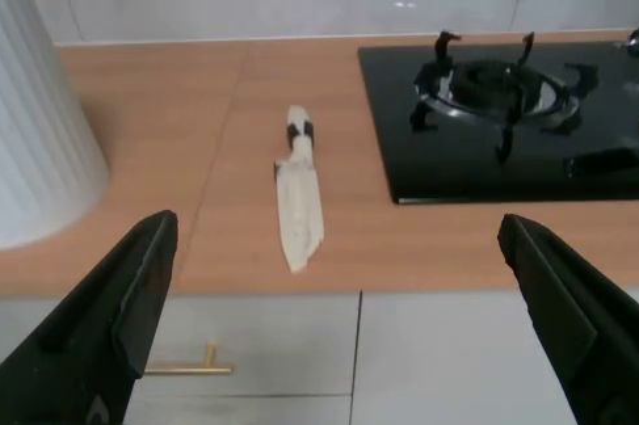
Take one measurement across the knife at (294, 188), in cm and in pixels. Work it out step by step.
Actual span ≈ 4.1 cm
Edges: (277, 191), (319, 186)
Span in the image = √((319 − 277)² + (191 − 186)²) = 42 px
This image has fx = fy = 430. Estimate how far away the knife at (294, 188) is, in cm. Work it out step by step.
Distance = focal length × actual span ÷ span in the image = 430 × 4.1 ÷ 42 = 42.0 cm
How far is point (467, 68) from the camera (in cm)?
58.8
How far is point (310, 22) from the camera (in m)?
0.799
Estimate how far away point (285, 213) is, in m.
0.399
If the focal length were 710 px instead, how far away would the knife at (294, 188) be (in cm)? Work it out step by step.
Distance = focal length × actual span ÷ span in the image = 710 × 4.1 ÷ 42 = 69.3 cm
